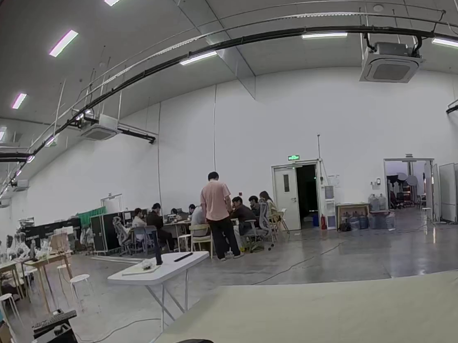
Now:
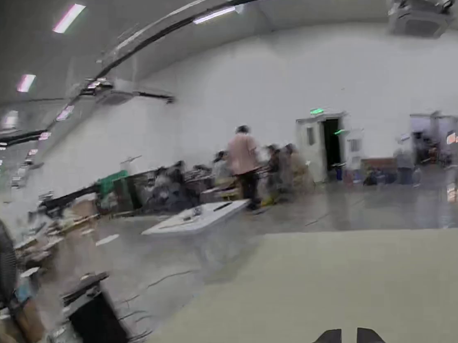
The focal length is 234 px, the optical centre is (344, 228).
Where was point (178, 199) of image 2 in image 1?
[154, 242]
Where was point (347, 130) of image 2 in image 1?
[322, 176]
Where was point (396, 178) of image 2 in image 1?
[370, 223]
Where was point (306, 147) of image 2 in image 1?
[282, 194]
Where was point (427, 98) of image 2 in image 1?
[400, 141]
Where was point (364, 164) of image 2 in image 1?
[338, 210]
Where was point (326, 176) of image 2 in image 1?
[300, 223]
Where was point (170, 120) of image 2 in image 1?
[152, 160]
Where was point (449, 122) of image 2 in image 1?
[422, 165]
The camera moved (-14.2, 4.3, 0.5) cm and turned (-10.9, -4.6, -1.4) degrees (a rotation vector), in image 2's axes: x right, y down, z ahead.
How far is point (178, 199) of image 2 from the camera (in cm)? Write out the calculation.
Same point in image 1: (154, 242)
Lens distortion: too large to triangulate
Depth ≈ 489.4 cm
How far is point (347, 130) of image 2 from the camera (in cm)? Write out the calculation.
Same point in image 1: (322, 176)
Lens distortion: too large to triangulate
Depth ≈ 656.7 cm
